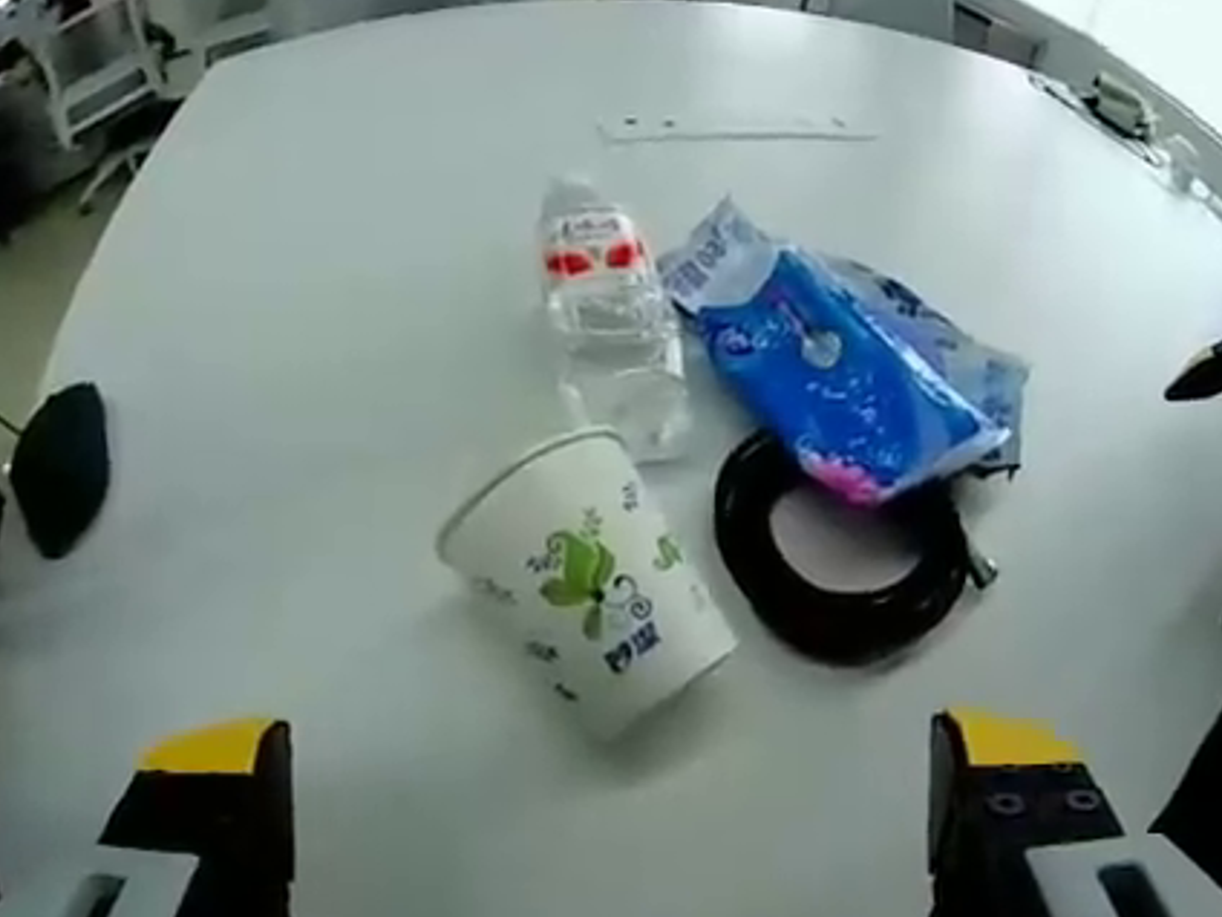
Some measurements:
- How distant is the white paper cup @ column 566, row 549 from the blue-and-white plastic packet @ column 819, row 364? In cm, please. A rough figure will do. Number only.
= 15
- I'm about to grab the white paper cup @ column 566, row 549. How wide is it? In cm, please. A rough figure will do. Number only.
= 6
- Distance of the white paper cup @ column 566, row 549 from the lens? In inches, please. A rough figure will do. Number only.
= 7
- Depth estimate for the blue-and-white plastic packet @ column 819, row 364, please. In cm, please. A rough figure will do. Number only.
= 26
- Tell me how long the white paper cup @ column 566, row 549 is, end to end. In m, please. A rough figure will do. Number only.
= 0.08
